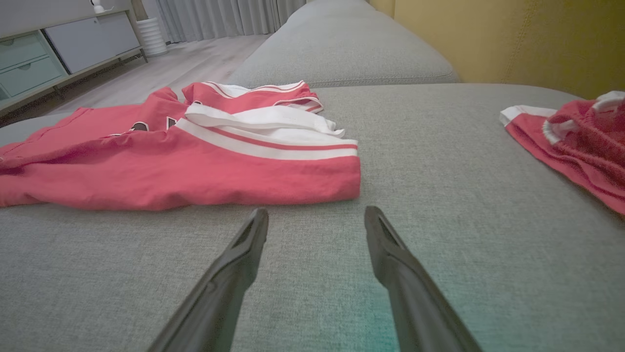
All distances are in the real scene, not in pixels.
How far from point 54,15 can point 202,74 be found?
1.365 meters

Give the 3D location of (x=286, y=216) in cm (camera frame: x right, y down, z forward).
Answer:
(-1.8, 1.4, 16.3)

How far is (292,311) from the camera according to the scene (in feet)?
0.400

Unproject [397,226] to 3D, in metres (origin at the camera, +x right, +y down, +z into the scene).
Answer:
(0.053, 0.019, 0.152)

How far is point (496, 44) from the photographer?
0.447m

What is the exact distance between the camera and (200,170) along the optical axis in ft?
0.603

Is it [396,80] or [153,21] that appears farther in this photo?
[153,21]

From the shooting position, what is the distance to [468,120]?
24.2 cm

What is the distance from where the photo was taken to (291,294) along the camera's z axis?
128mm

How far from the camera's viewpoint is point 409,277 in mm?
72

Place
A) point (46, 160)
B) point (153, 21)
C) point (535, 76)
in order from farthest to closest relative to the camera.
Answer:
1. point (153, 21)
2. point (535, 76)
3. point (46, 160)

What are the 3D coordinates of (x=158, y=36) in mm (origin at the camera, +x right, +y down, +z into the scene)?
(-1739, -1793, 2633)

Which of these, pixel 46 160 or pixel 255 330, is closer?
pixel 255 330

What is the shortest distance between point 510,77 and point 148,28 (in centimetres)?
339.1

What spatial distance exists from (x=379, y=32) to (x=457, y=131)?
0.621m

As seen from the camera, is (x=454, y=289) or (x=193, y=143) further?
(x=193, y=143)

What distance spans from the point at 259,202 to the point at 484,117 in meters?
0.245

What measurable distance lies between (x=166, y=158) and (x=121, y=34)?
2.970 m

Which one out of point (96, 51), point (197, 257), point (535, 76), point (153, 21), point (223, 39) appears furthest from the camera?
point (223, 39)

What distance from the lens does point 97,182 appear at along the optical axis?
18.4cm

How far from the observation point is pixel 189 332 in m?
0.058

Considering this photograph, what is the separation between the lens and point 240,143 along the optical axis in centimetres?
19.1

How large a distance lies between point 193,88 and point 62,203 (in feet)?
0.615
